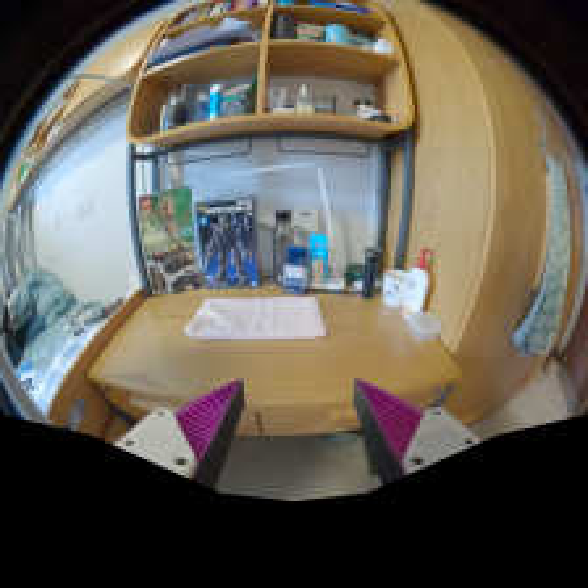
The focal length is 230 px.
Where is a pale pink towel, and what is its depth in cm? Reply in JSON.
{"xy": [258, 318], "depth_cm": 59.9}
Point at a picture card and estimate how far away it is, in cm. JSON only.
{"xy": [169, 237], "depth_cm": 68.4}
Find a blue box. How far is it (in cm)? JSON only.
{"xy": [227, 242], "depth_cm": 70.7}
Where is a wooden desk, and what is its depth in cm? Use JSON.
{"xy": [185, 360], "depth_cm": 46.2}
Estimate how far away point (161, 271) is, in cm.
71.7
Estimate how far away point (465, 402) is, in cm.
58.0
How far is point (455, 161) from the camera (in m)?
0.37
